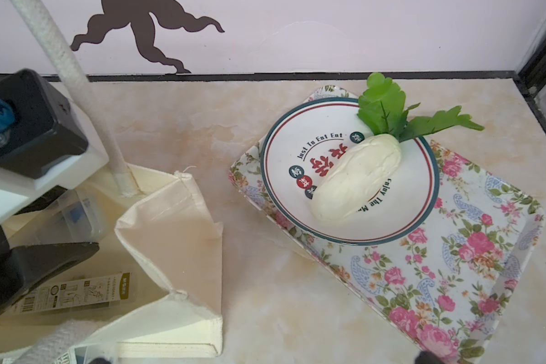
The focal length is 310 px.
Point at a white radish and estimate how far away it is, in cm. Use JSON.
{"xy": [369, 161], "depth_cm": 32.1}
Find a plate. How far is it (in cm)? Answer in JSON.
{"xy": [311, 137], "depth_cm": 39.5}
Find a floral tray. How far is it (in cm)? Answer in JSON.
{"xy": [439, 279], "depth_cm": 31.0}
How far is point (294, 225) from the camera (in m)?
0.342
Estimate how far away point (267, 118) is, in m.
0.427
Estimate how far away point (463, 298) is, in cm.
30.1
